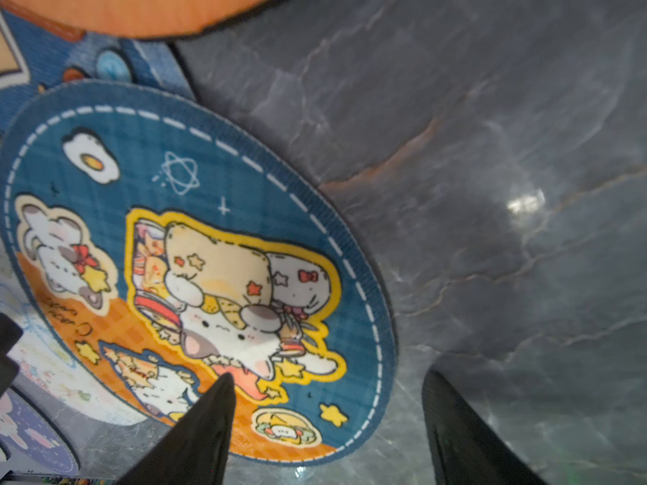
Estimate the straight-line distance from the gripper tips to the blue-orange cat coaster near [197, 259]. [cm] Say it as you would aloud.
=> Six centimetres
